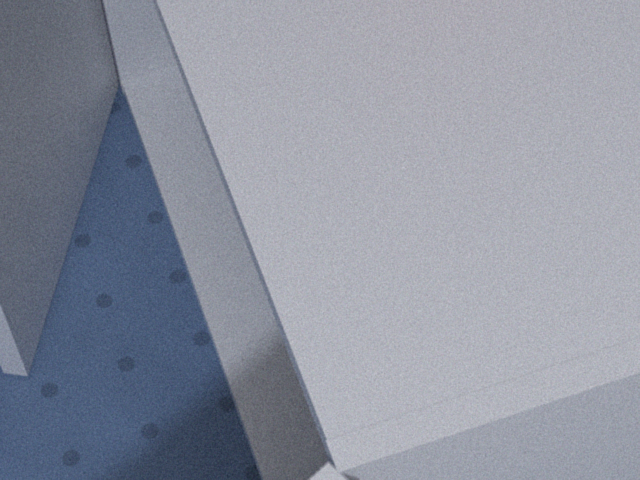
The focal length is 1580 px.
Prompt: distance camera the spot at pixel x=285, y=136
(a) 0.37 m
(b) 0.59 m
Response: (b) 0.59 m

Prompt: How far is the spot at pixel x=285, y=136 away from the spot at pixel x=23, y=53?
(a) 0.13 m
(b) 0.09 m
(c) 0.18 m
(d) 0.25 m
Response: (d) 0.25 m

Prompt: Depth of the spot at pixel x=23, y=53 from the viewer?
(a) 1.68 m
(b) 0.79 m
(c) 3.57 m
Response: (b) 0.79 m

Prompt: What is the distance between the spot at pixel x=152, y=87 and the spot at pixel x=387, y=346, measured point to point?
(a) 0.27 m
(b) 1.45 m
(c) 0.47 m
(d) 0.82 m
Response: (c) 0.47 m

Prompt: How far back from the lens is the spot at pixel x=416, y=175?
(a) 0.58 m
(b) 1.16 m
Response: (a) 0.58 m

